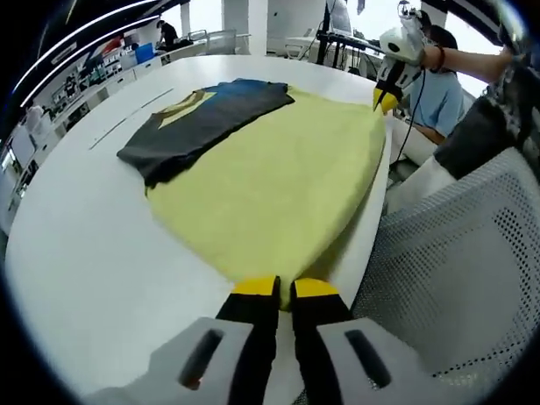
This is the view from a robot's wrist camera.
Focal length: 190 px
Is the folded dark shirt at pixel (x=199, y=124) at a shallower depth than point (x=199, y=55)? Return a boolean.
true

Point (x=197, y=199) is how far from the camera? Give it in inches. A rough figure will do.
7 in

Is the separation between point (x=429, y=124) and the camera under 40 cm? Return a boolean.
false

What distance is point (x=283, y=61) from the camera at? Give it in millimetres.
534 mm

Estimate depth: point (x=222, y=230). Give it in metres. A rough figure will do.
0.16 m

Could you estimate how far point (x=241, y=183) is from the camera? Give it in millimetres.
183 mm

